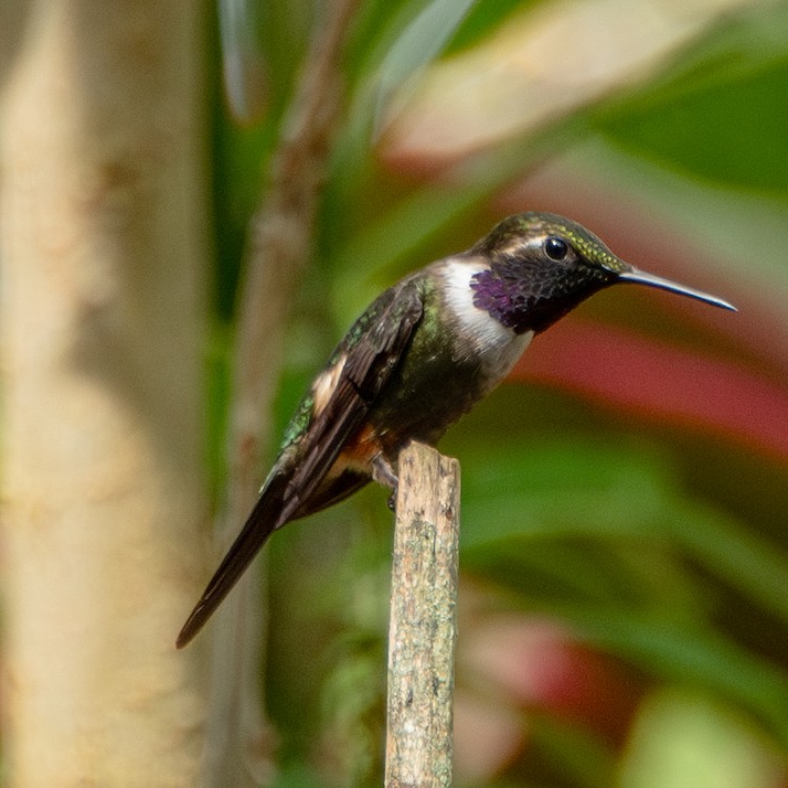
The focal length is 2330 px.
Tell me how far into the scene the hummingbird sits, measured from the camera. (in cm) No need to be exact. Reply in plain English.
Answer: Roughly 31cm.
Looking at this photo, is the spot at pixel 109,476 or the spot at pixel 714,442 farther from where the picture was taken? Reply in plain English.
Answer: The spot at pixel 714,442 sits farther back.
What's the camera's distance to the spot at pixel 471,269? (in cm) No need to be exact. Reply in plain English.
Answer: It's 32cm away.
